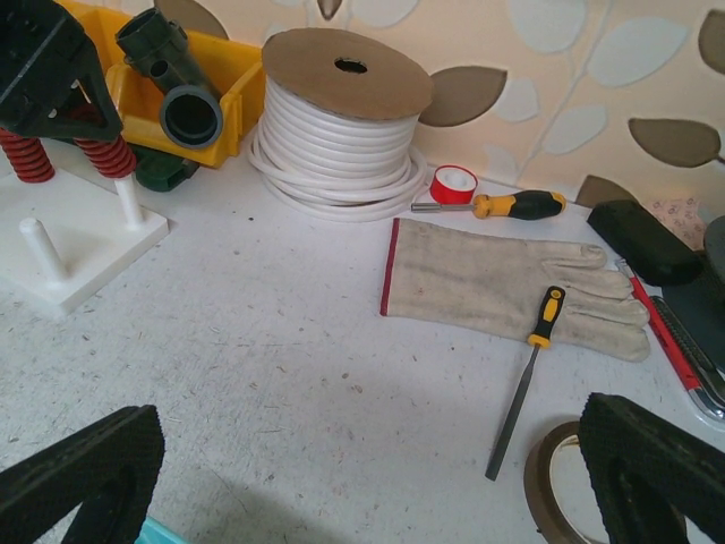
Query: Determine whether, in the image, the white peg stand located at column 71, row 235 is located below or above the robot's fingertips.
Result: above
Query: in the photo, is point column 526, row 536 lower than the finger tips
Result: yes
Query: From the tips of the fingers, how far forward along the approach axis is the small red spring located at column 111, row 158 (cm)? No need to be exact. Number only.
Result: 25
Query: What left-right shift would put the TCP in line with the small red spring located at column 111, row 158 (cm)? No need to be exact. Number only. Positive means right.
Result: -19
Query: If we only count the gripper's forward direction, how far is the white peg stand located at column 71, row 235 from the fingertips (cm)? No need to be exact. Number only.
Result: 27
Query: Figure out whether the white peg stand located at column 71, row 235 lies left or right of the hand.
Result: left
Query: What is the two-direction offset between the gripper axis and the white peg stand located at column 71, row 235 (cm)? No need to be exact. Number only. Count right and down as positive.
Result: [-25, 7]
